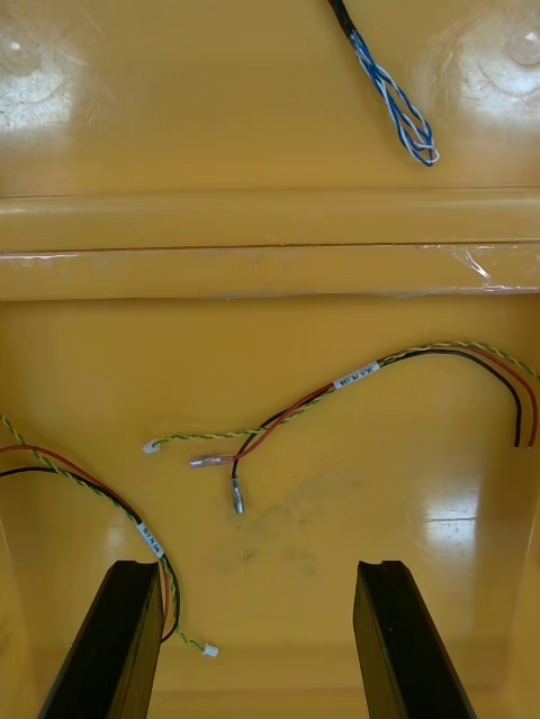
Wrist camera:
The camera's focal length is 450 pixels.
Guess how far the surface at (x=308, y=328) is from the lens. Answer in inches. A rough figure will do.
Answer:
It's roughly 8 inches from the lens.
What's the camera depth reading for the surface at (x=260, y=149) (inches)? A rough figure will do.
Answer:
Maybe 7 inches.
Which has the lower depth value, the surface at (x=262, y=569) or the surface at (x=479, y=33)?
Answer:
The nearer one is the surface at (x=479, y=33).
Please report the distance between the lens and the surface at (x=424, y=418). Answer in inches. A rough figure will do.
Answer:
Its depth is about 9 inches.
Quick check: how far is the surface at (x=424, y=418) from the surface at (x=308, y=328) (inches)? A rough figure will do.
Answer:
Somewhere around 3 inches.
Compute the norm of the vector from the surface at (x=479, y=33) to the surface at (x=262, y=569). Answer in inches. A rough figure will do.
Answer:
Straight line: 11 inches.
